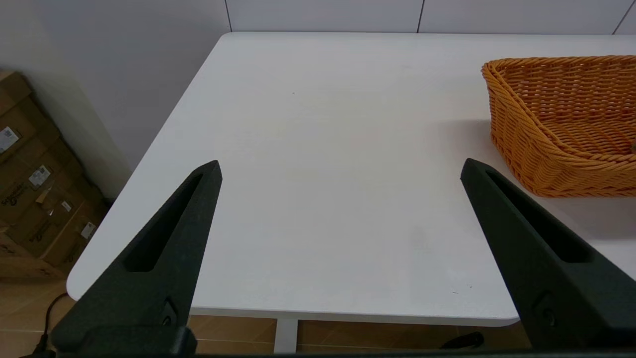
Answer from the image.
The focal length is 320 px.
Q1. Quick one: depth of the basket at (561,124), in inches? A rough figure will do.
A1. 17 inches

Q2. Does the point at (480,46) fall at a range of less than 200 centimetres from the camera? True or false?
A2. true

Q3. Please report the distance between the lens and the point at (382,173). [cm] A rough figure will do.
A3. 39 centimetres

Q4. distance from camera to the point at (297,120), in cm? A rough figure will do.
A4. 46 centimetres

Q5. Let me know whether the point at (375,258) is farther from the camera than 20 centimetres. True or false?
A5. true

